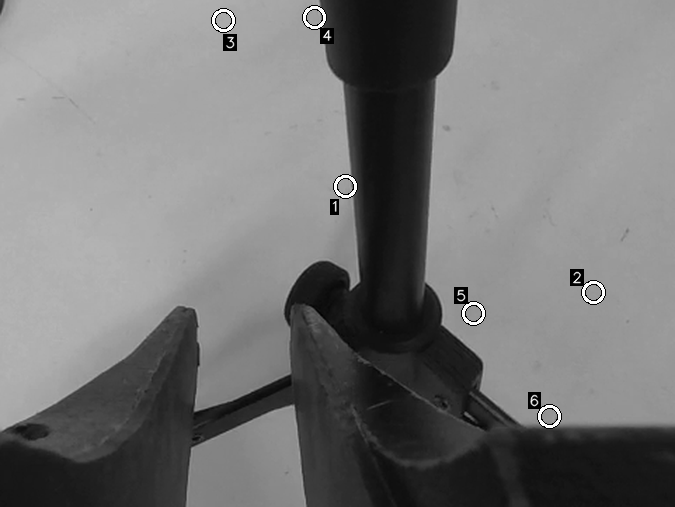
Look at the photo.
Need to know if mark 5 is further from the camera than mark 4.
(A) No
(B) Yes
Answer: (A)
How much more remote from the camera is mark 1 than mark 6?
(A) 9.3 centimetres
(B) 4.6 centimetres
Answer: (B)
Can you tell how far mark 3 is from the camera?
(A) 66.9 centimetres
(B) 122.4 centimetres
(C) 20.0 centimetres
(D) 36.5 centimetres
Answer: (D)
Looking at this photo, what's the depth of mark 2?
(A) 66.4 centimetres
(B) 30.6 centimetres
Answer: (B)
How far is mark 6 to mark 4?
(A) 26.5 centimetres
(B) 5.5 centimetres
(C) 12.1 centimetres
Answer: (A)
